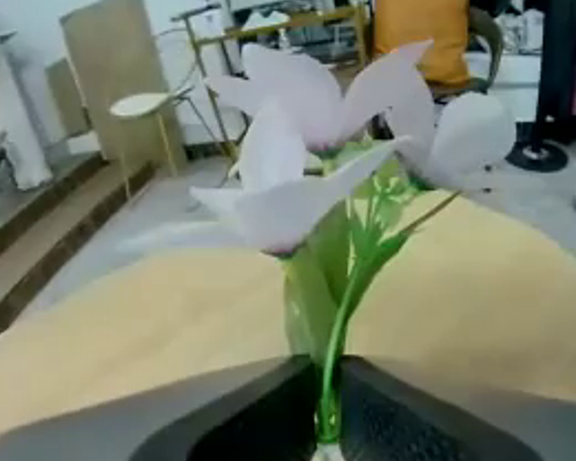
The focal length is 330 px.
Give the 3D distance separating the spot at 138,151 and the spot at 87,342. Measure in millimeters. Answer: Close to 1819 mm.
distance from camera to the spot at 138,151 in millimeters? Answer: Roughly 1932 mm.
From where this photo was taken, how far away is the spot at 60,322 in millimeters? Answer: The depth is 382 mm.
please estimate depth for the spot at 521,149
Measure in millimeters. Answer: Approximately 1246 mm.
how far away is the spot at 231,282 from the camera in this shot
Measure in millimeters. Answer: Somewhere near 385 mm.
